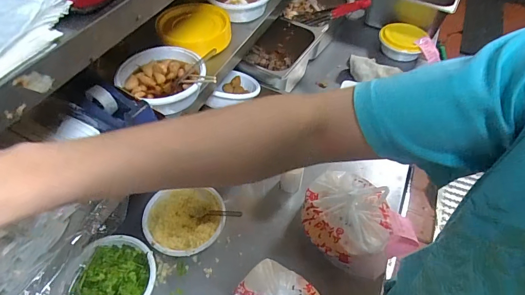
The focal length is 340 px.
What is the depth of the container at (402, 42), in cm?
119.5
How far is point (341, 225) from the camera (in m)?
0.619
